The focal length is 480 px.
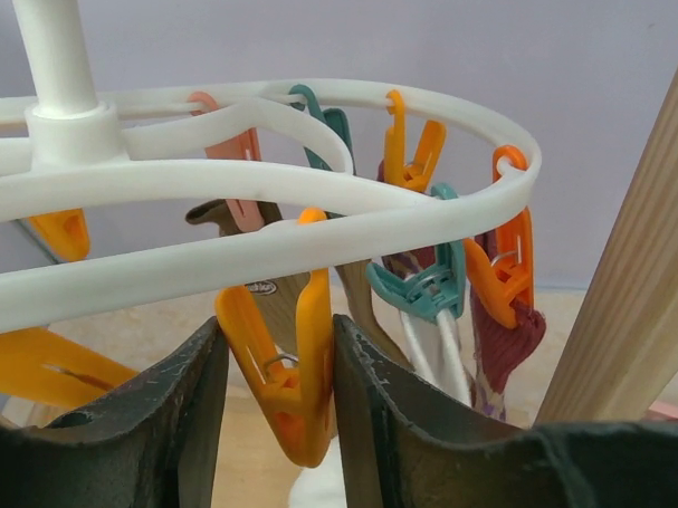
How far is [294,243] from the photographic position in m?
0.11

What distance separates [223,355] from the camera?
0.13 m

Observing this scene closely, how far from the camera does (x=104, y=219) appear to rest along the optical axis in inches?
28.03

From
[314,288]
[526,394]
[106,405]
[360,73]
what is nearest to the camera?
[106,405]

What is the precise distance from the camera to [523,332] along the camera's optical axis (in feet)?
0.63

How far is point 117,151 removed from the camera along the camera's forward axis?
138mm

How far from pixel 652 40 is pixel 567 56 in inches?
2.36

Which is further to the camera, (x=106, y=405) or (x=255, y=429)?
(x=255, y=429)

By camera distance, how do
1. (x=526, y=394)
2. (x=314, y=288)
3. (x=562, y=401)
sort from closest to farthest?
(x=314, y=288) → (x=562, y=401) → (x=526, y=394)

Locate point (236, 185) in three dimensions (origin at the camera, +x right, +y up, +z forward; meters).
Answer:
(-0.029, 0.019, 0.133)

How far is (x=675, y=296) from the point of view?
0.474ft

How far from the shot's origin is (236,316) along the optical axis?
126mm

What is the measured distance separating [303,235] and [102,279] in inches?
1.73

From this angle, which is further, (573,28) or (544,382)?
(544,382)

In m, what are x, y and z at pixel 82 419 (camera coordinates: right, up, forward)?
(-0.039, -0.025, 0.069)

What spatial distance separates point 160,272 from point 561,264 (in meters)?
0.61

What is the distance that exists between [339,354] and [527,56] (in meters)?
0.40

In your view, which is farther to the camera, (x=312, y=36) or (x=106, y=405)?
(x=312, y=36)

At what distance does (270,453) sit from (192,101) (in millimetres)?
464

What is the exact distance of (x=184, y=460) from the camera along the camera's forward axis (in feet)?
0.26

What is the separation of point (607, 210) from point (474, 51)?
0.24 metres

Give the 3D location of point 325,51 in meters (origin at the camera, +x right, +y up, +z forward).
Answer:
(-0.014, 0.190, 0.455)

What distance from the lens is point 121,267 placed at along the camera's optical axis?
9.6 cm
